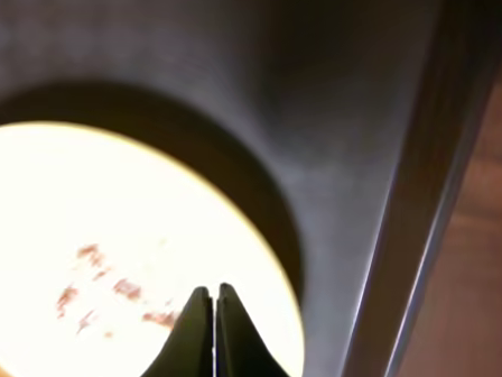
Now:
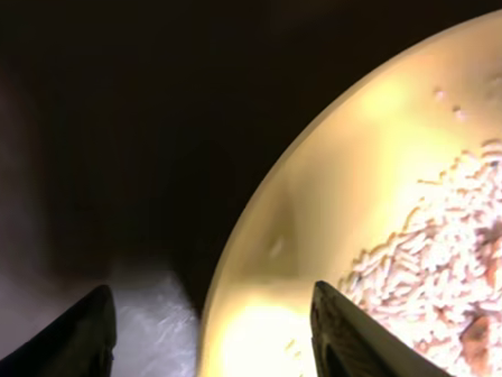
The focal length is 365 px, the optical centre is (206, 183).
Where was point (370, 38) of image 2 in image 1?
[31, 102]
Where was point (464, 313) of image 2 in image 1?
[62, 292]
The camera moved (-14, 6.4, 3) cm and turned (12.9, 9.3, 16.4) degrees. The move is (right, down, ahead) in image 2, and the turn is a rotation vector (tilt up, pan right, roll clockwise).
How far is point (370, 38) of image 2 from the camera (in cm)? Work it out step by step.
Match in image 1: (31, 102)
Lens distortion: small
Corrected for the turn = (31, 102) rotated by (-12.9, -9.3, -16.4) degrees = (-52, 247)
Disparity in x = -52 - 370 = -422 px
Pixels from centre = -52 - 206 = -258 px
Depth = (focal length * move right - pixels from centre * move ahead) / disparity = (365 * (-14) - (-258) * 3) / (-422) = (-5110 - (-774)) / (-422) = -4336 / (-422) = 10.3 cm
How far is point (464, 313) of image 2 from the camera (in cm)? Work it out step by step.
Match in image 1: (62, 292)
Lens distortion: small
Corrected for the turn = (62, 292) rotated by (-12.9, -9.3, -16.4) degrees = (25, 458)
Disparity in x = 25 - 464 = -439 px
Pixels from centre = 25 - 206 = -181 px
Depth = (focal length * move right - pixels from centre * move ahead) / disparity = (365 * (-14) - (-181) * 3) / (-439) = (-5110 - (-543)) / (-439) = -4567 / (-439) = 10.4 cm
